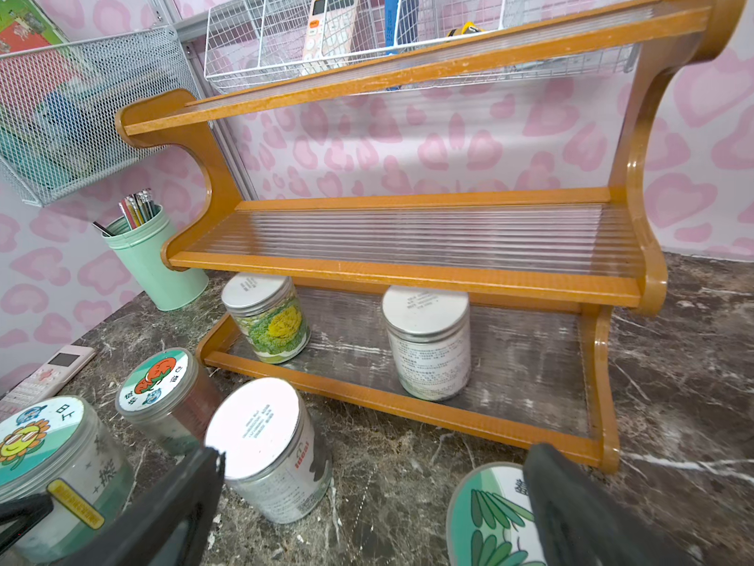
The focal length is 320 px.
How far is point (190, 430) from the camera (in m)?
0.37
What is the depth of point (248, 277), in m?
0.41
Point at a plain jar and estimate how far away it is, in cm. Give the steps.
Location: (427, 338)
Edges: (390, 344), (471, 341)
Span in pixels = √((471 - 390)² + (344 - 341)²) = 81 px
Actual span ≈ 7.9 cm
Depth = focal length · actual span / span in pixels = 320 · 7.9 / 81 = 31.2 cm
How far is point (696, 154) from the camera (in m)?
0.41
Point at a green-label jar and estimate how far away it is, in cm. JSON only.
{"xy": [269, 318], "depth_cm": 38.5}
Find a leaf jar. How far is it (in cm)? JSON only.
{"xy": [488, 514], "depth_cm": 20.2}
